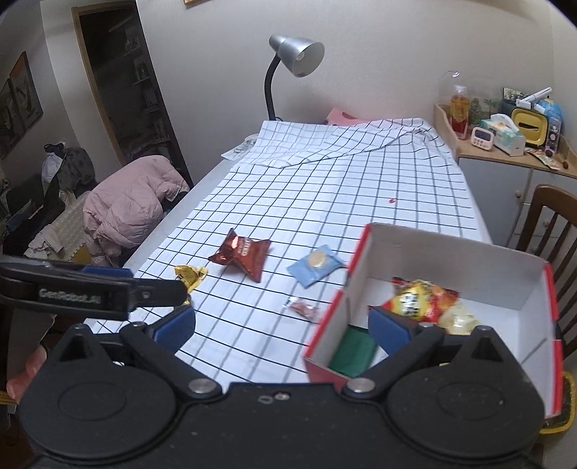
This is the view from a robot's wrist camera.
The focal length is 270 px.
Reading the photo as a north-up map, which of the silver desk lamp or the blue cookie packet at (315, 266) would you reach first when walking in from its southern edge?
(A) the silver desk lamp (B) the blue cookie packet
(B)
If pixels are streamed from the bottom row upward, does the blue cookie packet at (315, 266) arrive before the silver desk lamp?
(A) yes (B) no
(A)
